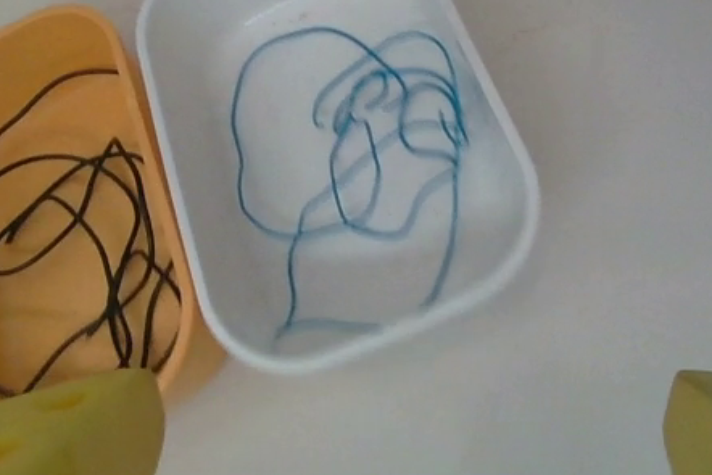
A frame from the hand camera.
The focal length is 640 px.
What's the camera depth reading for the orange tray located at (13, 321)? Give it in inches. 14.7 in
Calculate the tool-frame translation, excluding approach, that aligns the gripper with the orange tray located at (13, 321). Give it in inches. 9.3 in left / 6.8 in down
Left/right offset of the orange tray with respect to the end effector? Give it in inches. 9.3 in left
